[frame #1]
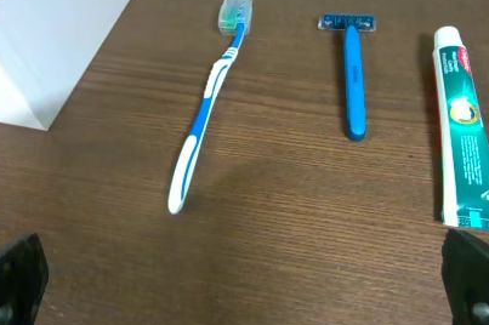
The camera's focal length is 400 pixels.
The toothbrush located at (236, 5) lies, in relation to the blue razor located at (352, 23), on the left side of it in the image.
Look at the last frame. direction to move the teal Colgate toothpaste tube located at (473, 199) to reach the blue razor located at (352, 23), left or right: left
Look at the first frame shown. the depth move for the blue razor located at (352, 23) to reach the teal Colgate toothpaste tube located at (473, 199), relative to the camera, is closer
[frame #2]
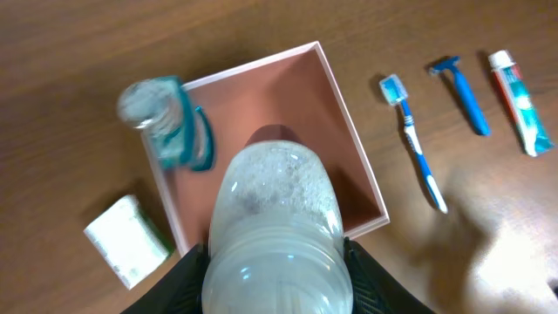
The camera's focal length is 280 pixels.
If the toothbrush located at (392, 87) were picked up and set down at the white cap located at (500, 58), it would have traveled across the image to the right.
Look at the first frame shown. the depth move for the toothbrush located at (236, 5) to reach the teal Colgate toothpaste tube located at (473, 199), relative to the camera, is closer
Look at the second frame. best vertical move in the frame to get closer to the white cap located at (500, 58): up
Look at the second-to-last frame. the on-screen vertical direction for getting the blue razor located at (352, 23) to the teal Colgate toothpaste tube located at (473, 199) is down
